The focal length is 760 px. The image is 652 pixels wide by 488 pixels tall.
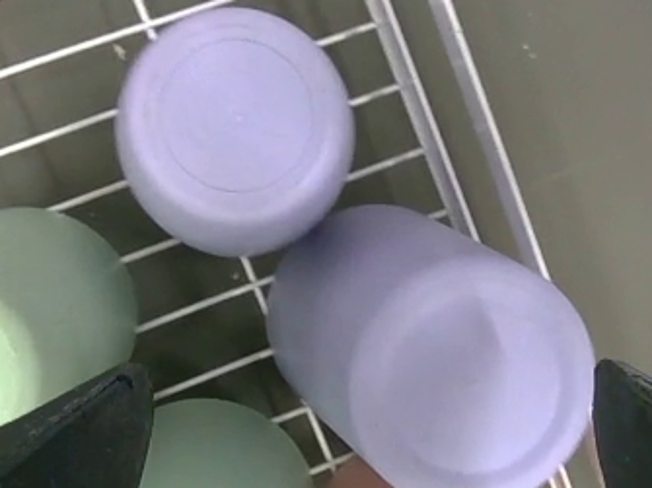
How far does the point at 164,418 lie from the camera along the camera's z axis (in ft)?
0.916

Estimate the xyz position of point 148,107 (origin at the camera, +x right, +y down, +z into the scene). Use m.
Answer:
(-0.042, -0.032, 0.184)

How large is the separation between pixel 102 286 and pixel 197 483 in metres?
0.071

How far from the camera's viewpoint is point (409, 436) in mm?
168

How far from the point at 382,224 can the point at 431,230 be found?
2.4 centimetres

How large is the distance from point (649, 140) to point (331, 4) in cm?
16.3

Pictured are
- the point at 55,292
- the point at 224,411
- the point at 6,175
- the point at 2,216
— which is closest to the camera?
the point at 55,292

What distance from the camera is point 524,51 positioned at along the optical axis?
351mm

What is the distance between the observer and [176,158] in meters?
0.184

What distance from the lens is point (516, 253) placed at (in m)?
0.353

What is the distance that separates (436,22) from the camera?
34.4 centimetres

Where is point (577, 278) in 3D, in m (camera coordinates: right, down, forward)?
(0.120, 0.017, 0.357)

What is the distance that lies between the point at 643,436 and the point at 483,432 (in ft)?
0.186

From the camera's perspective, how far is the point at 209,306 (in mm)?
336

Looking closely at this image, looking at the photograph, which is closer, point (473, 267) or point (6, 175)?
point (473, 267)

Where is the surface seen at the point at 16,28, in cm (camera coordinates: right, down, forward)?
(-12.7, -8.9, 32.4)

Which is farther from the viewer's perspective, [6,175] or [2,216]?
[6,175]

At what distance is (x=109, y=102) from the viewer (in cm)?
32.9

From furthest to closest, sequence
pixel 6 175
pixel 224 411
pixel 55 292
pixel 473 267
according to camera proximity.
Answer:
pixel 6 175, pixel 224 411, pixel 55 292, pixel 473 267

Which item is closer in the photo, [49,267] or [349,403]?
[349,403]

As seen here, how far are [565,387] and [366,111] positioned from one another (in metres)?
0.196

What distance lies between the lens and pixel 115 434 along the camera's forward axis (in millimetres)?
130

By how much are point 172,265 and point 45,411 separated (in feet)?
0.717
